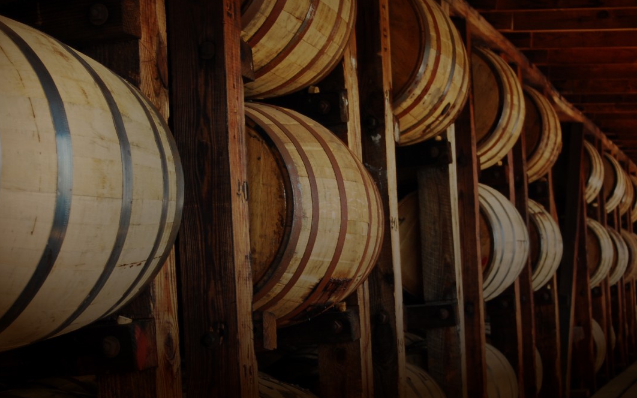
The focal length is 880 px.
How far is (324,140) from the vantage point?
9.94ft

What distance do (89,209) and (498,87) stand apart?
4.87 metres

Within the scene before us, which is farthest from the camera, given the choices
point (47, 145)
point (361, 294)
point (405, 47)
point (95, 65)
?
point (405, 47)

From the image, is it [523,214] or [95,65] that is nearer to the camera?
[95,65]

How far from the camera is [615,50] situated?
8676 millimetres

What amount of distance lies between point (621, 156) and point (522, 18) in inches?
317

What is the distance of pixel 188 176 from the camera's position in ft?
8.23

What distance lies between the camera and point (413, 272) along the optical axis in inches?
201

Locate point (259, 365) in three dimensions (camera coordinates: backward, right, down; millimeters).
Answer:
(-3844, -258, 726)

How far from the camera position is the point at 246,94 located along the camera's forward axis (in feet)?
10.9

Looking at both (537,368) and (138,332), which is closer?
(138,332)

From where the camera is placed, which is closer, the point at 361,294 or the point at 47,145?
the point at 47,145

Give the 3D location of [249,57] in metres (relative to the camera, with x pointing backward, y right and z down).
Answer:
(-2.67, -0.21, -0.43)

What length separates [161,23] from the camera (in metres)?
2.41

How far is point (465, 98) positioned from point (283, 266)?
2.26 meters

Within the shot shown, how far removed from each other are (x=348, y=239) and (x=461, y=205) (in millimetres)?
2637

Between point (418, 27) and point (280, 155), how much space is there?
1.93 meters

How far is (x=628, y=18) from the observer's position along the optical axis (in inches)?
289

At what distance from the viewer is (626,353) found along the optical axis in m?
12.7

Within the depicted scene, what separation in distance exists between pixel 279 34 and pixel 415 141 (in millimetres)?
1937

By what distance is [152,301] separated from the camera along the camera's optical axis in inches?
85.3

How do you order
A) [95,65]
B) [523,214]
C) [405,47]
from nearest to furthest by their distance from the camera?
[95,65], [405,47], [523,214]

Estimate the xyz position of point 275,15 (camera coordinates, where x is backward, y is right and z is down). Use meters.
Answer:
(-2.93, -0.15, -0.61)
